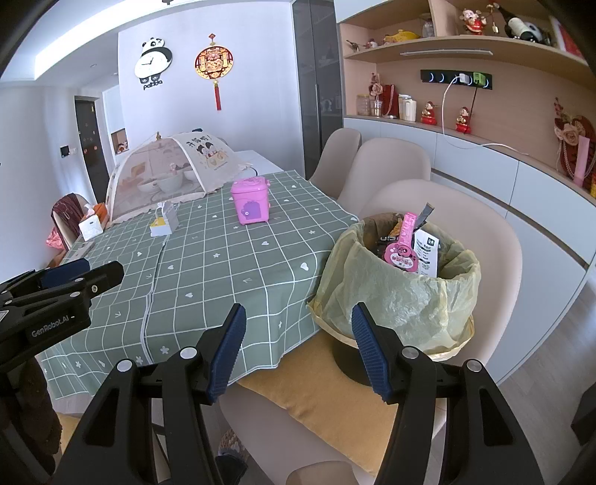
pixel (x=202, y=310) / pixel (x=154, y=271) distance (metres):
0.175
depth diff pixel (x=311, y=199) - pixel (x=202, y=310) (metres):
0.304
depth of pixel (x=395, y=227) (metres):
0.398
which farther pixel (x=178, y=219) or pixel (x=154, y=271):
pixel (x=178, y=219)
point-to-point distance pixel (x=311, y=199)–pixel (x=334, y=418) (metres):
0.535
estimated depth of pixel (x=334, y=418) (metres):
0.357
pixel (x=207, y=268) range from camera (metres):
0.398
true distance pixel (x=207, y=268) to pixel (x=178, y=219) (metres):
0.252
